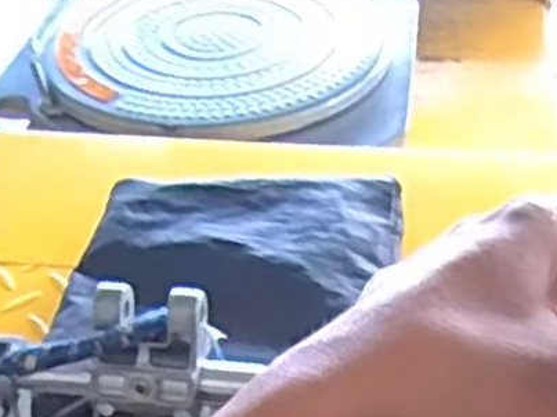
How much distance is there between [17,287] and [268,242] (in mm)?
179

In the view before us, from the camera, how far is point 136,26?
3.338 feet

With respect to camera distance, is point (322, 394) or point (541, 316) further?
point (541, 316)

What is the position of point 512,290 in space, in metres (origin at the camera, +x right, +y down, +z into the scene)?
(0.075, 0.026, 0.329)

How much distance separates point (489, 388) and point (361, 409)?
0.043 meters

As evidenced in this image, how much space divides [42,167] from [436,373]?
0.556m

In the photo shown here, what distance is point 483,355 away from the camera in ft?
1.023

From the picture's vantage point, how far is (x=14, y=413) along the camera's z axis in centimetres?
47.0

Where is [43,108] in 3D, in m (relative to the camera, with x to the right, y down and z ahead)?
(-0.220, -0.094, 0.930)

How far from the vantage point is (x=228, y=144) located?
2.771 feet

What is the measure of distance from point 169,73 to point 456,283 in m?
0.649

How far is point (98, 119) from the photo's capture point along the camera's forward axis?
0.894 m

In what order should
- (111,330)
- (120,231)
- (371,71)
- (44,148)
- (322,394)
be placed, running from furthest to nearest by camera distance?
(371,71)
(44,148)
(120,231)
(111,330)
(322,394)

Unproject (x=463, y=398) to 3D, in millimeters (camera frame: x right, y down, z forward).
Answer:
(56, 58, 312)

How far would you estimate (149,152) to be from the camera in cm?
83.0

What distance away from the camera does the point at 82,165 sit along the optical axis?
2.659 feet

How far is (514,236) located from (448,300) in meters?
0.038

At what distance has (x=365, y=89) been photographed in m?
0.919

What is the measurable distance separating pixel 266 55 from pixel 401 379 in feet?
2.188

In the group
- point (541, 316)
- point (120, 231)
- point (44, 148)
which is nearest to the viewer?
point (541, 316)

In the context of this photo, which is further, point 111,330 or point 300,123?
point 300,123

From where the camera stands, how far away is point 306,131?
0.869m

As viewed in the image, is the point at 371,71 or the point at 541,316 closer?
the point at 541,316
